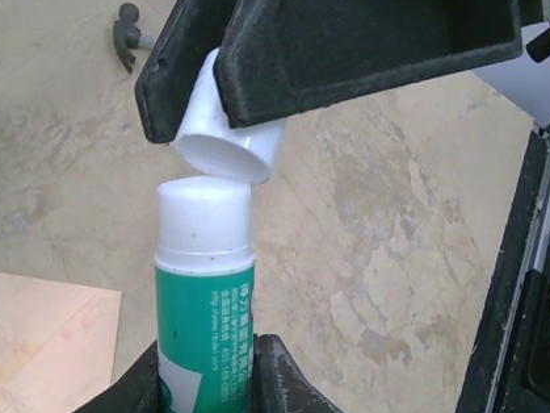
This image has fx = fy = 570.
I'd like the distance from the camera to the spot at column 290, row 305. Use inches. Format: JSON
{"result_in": 17.1}

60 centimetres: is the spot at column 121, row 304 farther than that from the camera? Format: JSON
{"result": false}

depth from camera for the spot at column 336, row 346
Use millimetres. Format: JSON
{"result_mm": 433}

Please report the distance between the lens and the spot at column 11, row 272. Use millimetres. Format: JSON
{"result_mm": 361}

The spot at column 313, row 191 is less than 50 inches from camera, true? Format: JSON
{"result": true}

